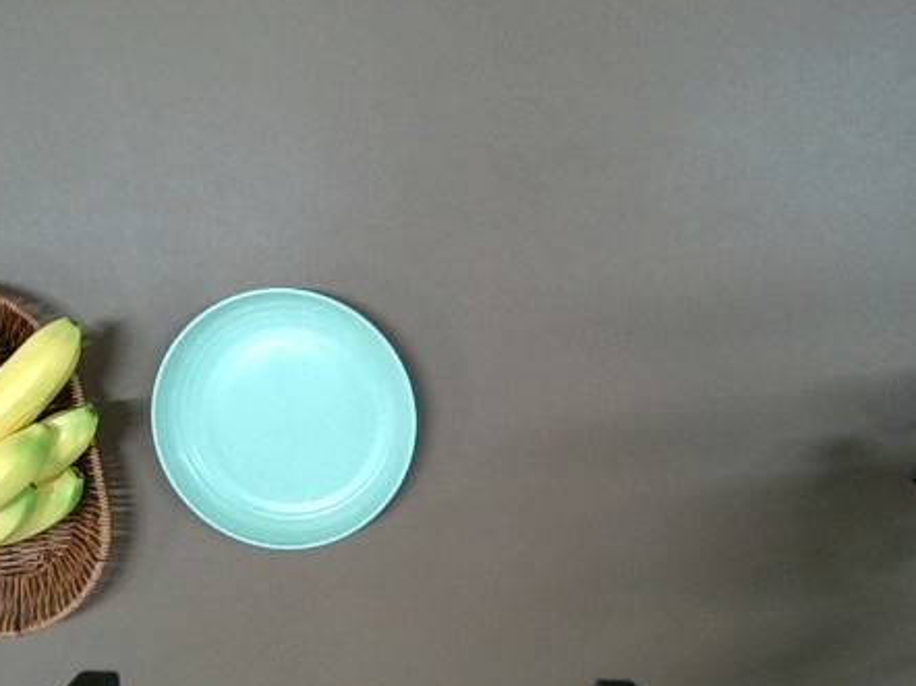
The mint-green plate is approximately 19.7 centimeters in width.
